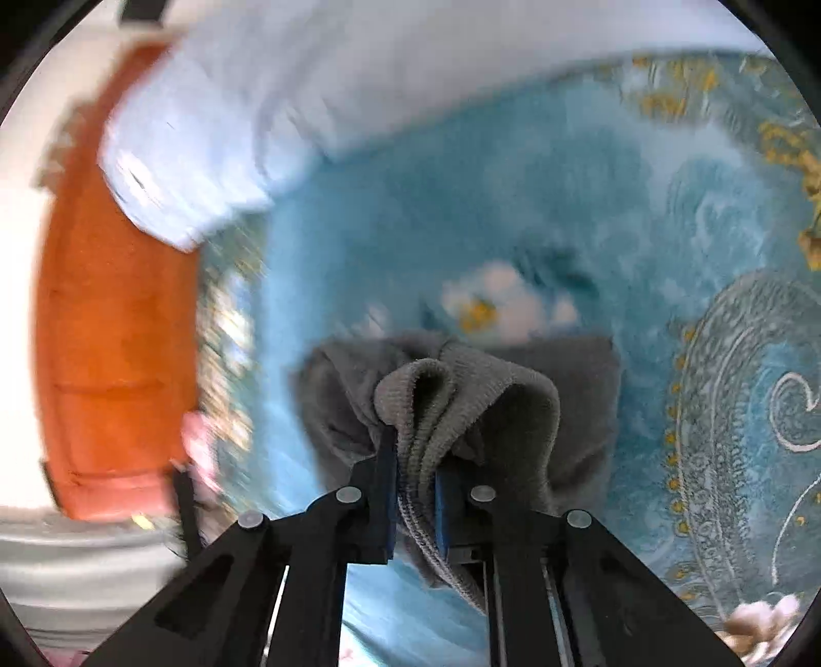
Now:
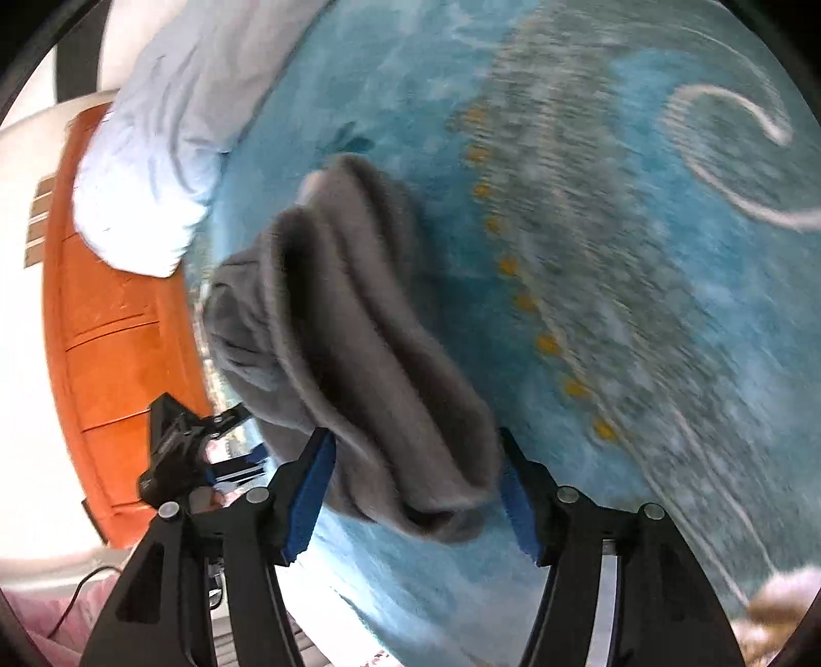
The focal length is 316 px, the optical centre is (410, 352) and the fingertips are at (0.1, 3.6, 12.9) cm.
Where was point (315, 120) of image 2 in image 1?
[520, 212]
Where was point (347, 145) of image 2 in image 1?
[568, 276]
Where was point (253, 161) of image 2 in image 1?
[385, 190]
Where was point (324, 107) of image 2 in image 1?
[538, 207]
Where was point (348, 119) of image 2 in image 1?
[570, 243]
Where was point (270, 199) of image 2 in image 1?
[412, 248]
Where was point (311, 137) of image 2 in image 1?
[511, 227]
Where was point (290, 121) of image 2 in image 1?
[478, 188]
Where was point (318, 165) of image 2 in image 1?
[518, 265]
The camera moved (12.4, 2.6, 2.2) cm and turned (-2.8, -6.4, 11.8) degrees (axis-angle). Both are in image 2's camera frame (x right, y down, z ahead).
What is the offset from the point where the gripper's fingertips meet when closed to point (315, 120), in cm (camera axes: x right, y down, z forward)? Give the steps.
Same point in image 1: (520, 212)
Lens distortion: too large to triangulate
Estimated depth ≈ 13.6 cm
Right of the camera ≈ -5.3 cm
Down from the camera ≈ -13.0 cm
From the fingertips = (right, down, depth) − fingertips = (-5.3, -13.0, 13.6) − (0.1, 3.6, 12.9) = (-5.4, -16.6, 0.7) cm
Between the fingers? no
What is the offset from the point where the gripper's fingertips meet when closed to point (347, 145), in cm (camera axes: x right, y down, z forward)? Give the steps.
Same point in image 1: (568, 276)
Lens distortion: too large to triangulate
Estimated depth ≈ 12.0 cm
Right of the camera ≈ -2.9 cm
Down from the camera ≈ -9.5 cm
From the fingertips = (right, down, depth) − fingertips = (-2.9, -9.5, 12.0) − (0.1, 3.6, 12.9) = (-3.0, -13.1, -0.9) cm
Between the fingers? no
